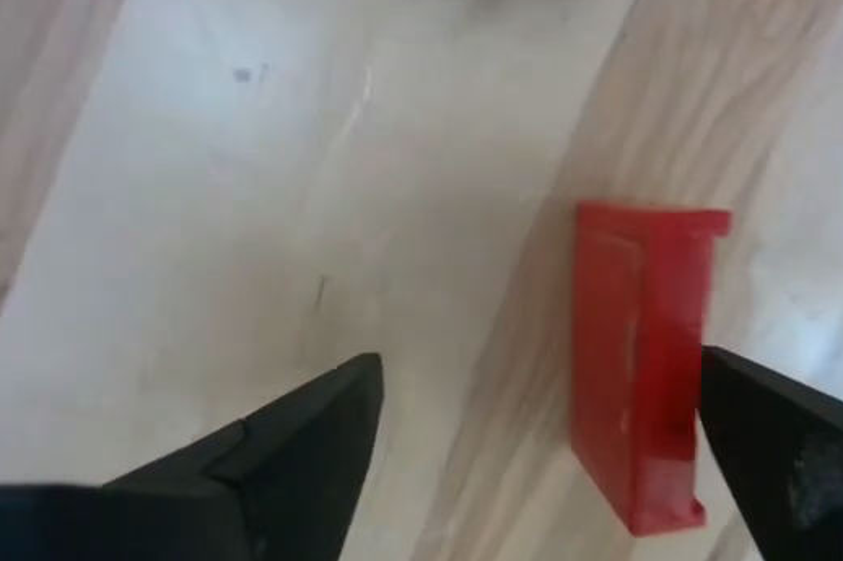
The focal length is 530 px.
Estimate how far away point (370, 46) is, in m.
0.10
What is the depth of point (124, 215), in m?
0.10
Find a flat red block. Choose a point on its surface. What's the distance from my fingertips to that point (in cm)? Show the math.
Where the fingertips would meet: at (545, 368), depth ≈ 11.0 cm
Flat red block: at (648, 361), depth ≈ 9.3 cm
Ahead = object depth - fingertip depth = 9.3 - 11.0 = -1.7 cm
Right of the fingertips ≈ 1.7 cm
Down from the fingertips ≈ -0.4 cm
Straight-line distance = √(ahead² + right² + down²) = √((-1.7)² + 1.7² + (-0.4)²) = 2.4 cm
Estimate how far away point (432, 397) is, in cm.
12.3
